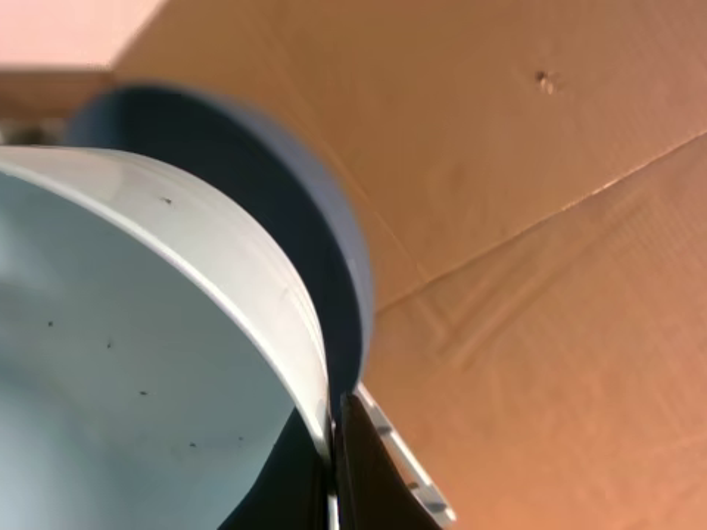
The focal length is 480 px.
### how far between point (x=460, y=315) and point (x=134, y=457)
[inches]
16.8

### Checking: how far is point (x=108, y=25) from my camera right now? [inches]
17.8

### please estimate depth for point (x=466, y=398)
[inches]
22.3

### Can you see whether point (x=460, y=315) or point (x=622, y=49) is farther from the camera?
point (x=460, y=315)

### is point (x=134, y=457) closer than 2.6 in to the camera
Answer yes or no.
No.

### Guess how far point (x=589, y=206) is from the lens. [inches]
18.2

### Looking at this photo, what's the depth of point (x=554, y=451)? [inches]
22.4

### How long would a straight line from point (x=108, y=25) to point (x=622, y=49) be? [inches]
18.6

